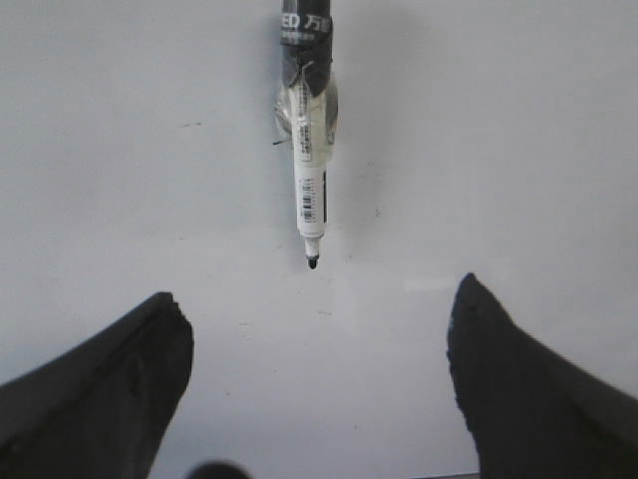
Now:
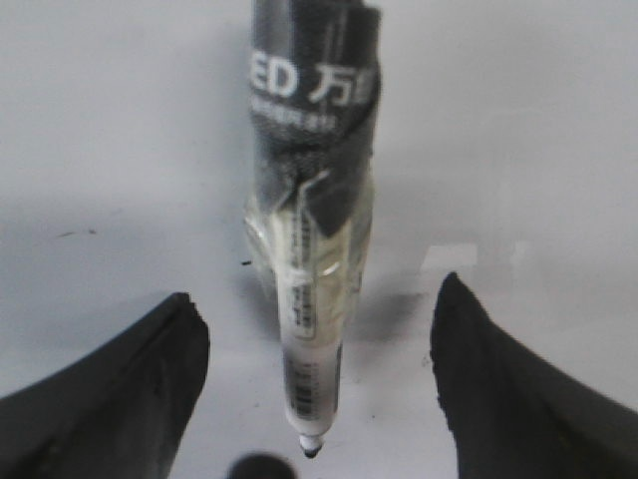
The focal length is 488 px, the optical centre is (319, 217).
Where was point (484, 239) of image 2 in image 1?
[401, 128]
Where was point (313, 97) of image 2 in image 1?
[305, 26]
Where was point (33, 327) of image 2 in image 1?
[159, 186]
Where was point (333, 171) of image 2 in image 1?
[315, 61]
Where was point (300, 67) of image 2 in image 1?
[300, 15]
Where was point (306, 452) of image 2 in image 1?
[310, 260]
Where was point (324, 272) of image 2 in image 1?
[314, 119]
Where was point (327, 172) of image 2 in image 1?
[312, 61]
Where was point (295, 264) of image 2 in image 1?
[300, 115]
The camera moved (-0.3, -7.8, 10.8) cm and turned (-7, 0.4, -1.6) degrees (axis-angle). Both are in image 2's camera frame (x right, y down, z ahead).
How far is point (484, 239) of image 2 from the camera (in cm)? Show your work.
Same point in image 1: (401, 128)
Lens distortion: small
Corrected for the turn = (401, 128) rotated by (7, -0.4, 1.6) degrees = (403, 67)
Disparity in y = 67 − 239 = -172 px
Pixels from centre = 67 − 217 = -150 px
Depth = (focal length × move down − pixels from centre × move ahead) ÷ disparity = (488 × (-7.8) − (-150) × 10.8) ÷ (-172) = (-3806.4 − (-1620)) ÷ (-172) = -2186.4 ÷ (-172) = 12.7 cm
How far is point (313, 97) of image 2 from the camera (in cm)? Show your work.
Same point in image 1: (305, 26)
Lens distortion: small
Corrected for the turn = (305, 26) rotated by (7, -0.4, 1.6) degrees = (307, -47)
Disparity in y = -47 − 97 = -144 px
Pixels from centre = -47 − 217 = -264 px
Depth = (focal length × move down − pixels from centre × move ahead) ÷ disparity = (488 × (-7.8) − (-264) × 10.8) ÷ (-144) = (-3806.4 − (-2851.2)) ÷ (-144) = -955.2 ÷ (-144) = 6.6 cm
